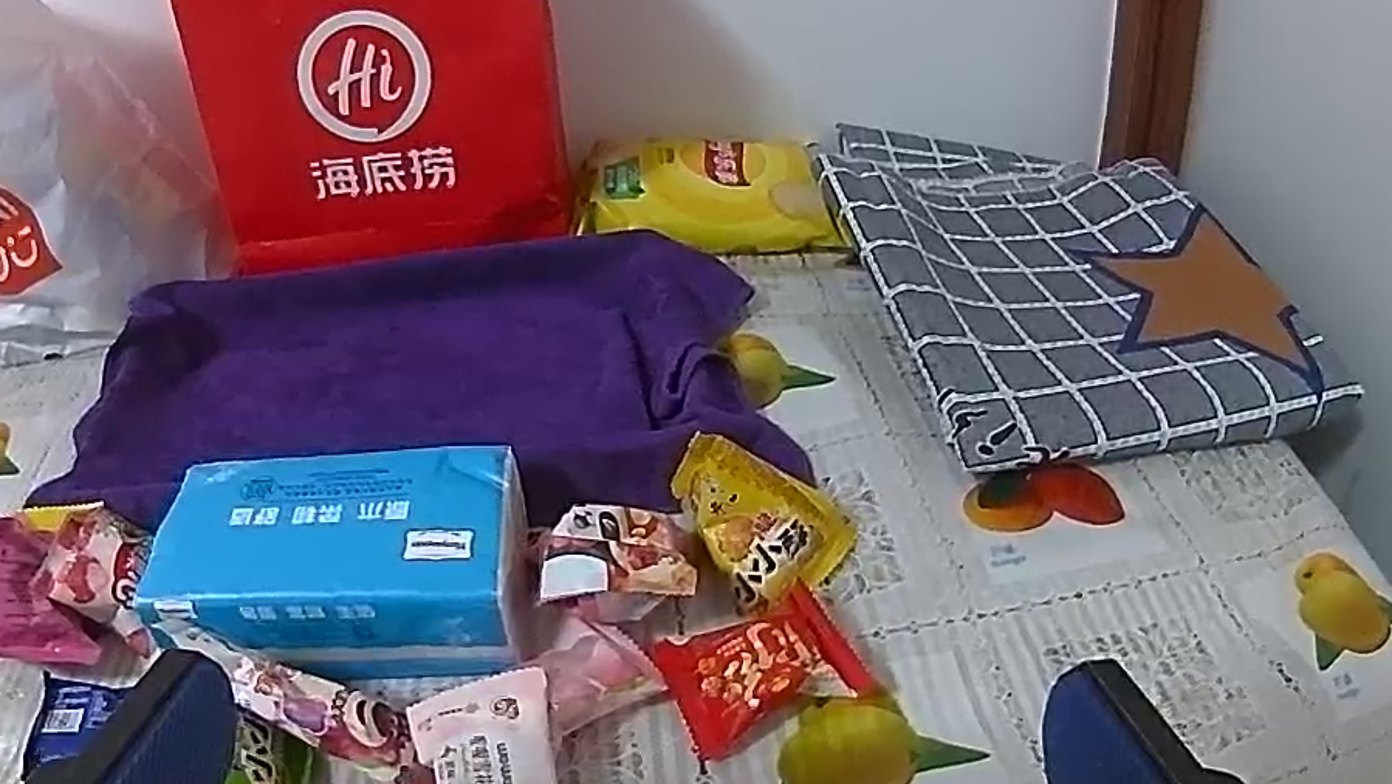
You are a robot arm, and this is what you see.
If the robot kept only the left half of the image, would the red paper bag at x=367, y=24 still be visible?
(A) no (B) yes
B
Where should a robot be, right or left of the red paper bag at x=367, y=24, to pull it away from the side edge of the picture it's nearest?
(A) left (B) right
B
